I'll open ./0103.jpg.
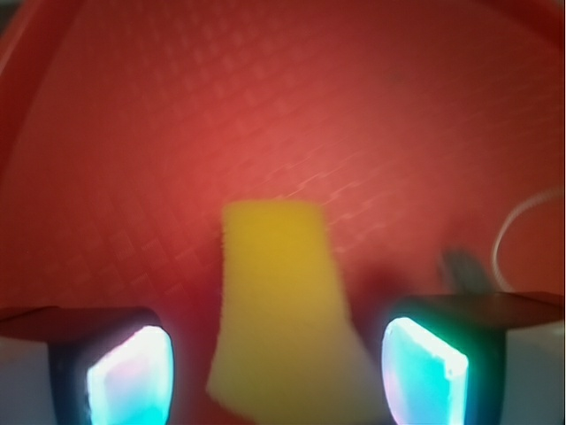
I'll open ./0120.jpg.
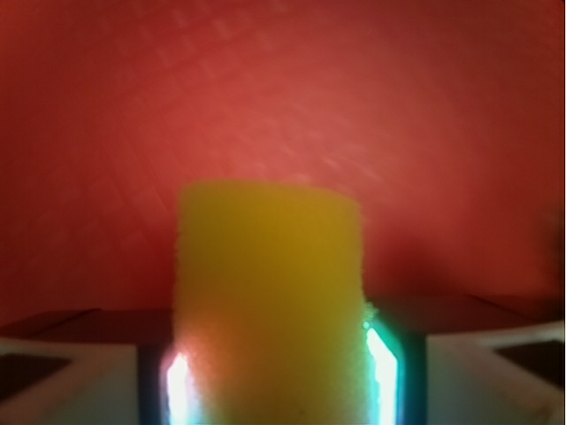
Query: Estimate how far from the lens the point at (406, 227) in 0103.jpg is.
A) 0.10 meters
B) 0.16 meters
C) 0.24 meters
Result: A)
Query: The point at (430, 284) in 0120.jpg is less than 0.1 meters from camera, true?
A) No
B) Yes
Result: B)
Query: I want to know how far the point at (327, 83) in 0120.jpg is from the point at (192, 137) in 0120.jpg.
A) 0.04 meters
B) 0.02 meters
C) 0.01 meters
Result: A)
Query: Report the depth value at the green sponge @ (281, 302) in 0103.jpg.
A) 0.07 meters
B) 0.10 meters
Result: B)
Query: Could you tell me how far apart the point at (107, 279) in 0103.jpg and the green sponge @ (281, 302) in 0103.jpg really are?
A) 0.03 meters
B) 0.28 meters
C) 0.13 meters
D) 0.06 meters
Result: D)
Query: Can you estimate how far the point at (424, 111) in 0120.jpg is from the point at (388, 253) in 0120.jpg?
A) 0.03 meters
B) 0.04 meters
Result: B)
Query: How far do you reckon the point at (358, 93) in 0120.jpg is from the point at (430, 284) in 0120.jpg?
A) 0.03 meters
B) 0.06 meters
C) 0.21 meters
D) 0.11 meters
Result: B)
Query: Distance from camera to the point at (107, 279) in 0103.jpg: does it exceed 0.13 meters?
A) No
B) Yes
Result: A)
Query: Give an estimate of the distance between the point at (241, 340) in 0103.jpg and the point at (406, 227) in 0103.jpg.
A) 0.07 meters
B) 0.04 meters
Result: A)
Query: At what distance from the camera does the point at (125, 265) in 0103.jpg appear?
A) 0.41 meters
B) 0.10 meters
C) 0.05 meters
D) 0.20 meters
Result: B)
